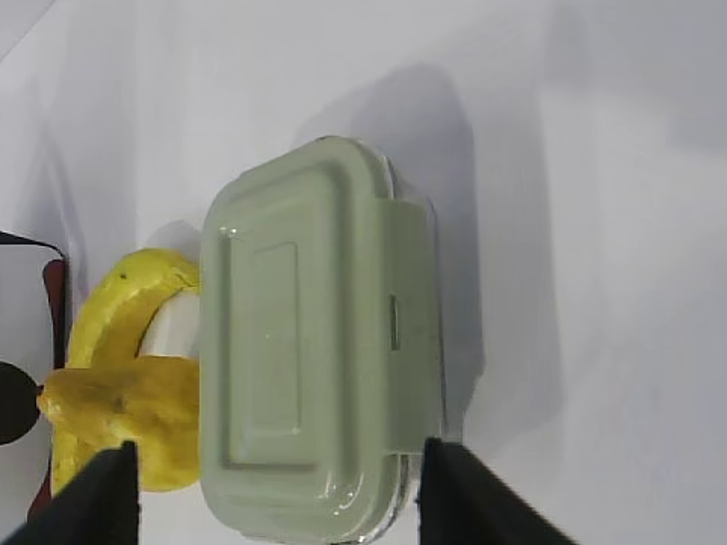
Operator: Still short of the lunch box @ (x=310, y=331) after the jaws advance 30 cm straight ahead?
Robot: Nope.
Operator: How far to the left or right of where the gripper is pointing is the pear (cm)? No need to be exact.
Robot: 6 cm left.
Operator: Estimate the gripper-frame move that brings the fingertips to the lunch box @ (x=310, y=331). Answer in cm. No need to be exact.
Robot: 1 cm right; 3 cm down; 13 cm forward.
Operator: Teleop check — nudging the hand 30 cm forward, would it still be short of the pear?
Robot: Nope.
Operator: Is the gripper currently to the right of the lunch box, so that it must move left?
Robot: Nope.
